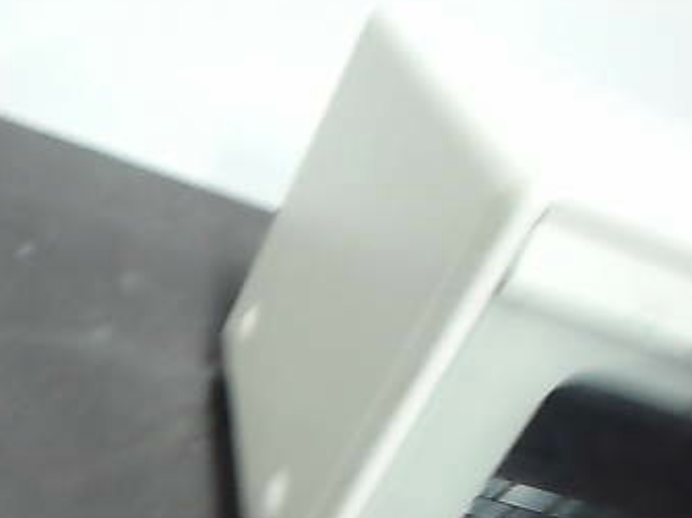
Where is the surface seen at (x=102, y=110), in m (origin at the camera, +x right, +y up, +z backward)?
(-0.180, 0.110, -0.690)

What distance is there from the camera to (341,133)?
1.318 ft

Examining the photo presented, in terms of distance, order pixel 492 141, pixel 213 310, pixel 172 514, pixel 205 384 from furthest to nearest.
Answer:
pixel 213 310 → pixel 205 384 → pixel 172 514 → pixel 492 141

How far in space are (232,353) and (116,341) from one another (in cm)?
7.1

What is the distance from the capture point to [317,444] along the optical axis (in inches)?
12.61

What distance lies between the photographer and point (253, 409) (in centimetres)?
39.7

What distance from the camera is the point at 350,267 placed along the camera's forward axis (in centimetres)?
34.4

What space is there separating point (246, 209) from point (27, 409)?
1.177 ft

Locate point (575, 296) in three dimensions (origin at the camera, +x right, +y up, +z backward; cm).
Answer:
(6.1, -1.0, -25.9)

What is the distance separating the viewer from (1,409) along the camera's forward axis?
393 mm

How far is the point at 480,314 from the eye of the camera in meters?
0.260

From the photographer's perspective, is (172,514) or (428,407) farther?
(172,514)

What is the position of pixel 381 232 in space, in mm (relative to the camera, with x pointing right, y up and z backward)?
(12, 9, -328)

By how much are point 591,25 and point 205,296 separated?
35.3 cm

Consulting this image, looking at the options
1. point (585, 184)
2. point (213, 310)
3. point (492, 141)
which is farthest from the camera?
point (213, 310)

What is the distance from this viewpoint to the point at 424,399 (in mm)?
271

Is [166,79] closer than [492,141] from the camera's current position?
No

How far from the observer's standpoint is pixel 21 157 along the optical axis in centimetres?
64.1

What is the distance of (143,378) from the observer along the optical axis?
1.528 ft

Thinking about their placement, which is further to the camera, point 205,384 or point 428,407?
point 205,384

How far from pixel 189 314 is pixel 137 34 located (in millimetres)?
235

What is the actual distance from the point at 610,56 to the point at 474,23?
10.8 centimetres

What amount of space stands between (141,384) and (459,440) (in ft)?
0.739
